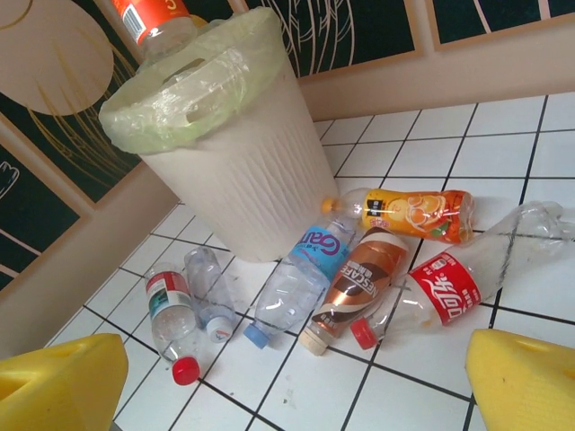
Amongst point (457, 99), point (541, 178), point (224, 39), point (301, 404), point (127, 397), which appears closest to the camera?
point (301, 404)

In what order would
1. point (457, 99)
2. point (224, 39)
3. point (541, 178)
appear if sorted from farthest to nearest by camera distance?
point (457, 99)
point (224, 39)
point (541, 178)

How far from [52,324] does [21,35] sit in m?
0.58

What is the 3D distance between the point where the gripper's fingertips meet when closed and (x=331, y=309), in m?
0.32

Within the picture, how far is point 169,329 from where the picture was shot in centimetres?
47.9

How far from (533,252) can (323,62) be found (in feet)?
1.75

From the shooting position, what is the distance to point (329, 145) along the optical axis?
739 millimetres

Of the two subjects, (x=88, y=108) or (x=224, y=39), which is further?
(x=88, y=108)

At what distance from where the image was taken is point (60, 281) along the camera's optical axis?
0.75 meters

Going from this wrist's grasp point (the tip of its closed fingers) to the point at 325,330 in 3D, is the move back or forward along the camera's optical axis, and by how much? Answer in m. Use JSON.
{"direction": "forward", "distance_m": 0.303}

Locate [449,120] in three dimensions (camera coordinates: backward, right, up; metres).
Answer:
(-0.620, 0.285, 0.173)

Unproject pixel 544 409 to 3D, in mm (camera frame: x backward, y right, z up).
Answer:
(-66, 48, -35)

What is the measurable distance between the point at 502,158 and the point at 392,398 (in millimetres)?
369

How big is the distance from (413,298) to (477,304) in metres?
0.07

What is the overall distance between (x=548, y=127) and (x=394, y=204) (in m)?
0.27

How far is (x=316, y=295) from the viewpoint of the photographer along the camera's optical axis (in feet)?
1.51

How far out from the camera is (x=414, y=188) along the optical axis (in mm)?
539

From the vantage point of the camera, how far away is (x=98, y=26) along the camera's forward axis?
77.7 centimetres

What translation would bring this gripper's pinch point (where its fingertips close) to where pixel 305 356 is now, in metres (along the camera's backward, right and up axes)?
(-0.323, 0.020, -0.127)

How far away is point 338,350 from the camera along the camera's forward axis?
40.5 cm

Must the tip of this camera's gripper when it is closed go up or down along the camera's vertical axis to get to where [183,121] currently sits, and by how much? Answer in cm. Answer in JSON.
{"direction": "up", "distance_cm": 14.0}

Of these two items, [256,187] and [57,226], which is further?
[57,226]

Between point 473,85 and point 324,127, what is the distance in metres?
0.31

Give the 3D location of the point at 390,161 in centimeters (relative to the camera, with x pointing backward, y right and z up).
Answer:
(-61.4, 17.8, 10.1)

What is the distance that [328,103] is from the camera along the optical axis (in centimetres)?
79.8

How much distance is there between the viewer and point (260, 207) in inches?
19.18
